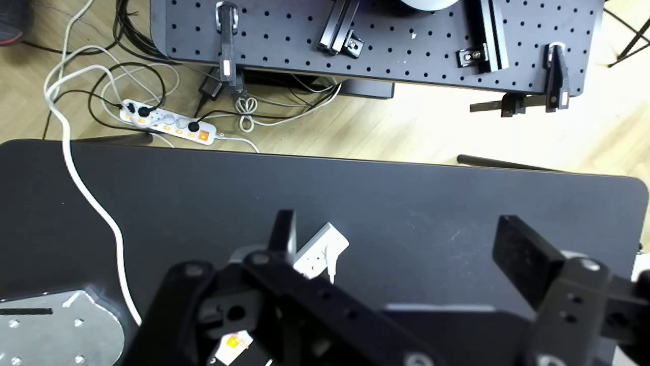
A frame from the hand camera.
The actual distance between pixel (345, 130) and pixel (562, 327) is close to 144.0cm.
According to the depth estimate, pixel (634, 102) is 167.1cm from the camera.
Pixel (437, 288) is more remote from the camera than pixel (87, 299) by 12.7cm.
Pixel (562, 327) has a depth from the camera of 8.1cm.
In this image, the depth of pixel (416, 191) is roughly 74.4cm.
